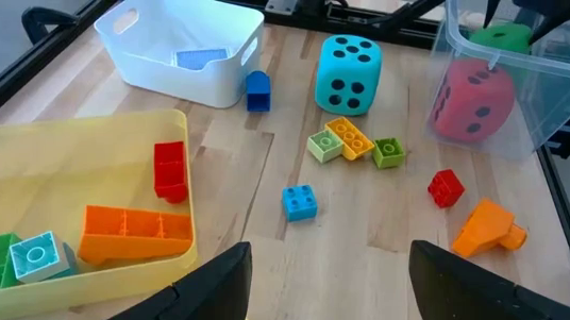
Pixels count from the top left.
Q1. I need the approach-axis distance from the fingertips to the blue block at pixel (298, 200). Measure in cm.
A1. approx. 25.4 centimeters

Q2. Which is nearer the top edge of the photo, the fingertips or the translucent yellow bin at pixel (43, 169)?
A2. the translucent yellow bin at pixel (43, 169)

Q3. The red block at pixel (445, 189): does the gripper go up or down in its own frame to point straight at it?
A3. down

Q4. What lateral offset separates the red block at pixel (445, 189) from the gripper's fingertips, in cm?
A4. 15.2 centimeters to the right

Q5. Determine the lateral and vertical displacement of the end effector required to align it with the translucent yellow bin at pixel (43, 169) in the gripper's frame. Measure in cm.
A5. 31.0 centimeters to the left / 5.2 centimeters down

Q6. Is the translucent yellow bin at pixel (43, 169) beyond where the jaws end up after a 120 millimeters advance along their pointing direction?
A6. yes

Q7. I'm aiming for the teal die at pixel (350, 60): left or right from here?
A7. right

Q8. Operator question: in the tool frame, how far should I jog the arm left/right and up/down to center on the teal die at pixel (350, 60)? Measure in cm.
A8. 4.9 centimeters to the right / 6.7 centimeters up

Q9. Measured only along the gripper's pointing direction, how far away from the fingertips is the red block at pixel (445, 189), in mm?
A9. approx. 275 millimeters

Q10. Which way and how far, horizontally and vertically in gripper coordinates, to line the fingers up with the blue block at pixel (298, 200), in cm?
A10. 1.6 centimeters to the left / 7.9 centimeters down

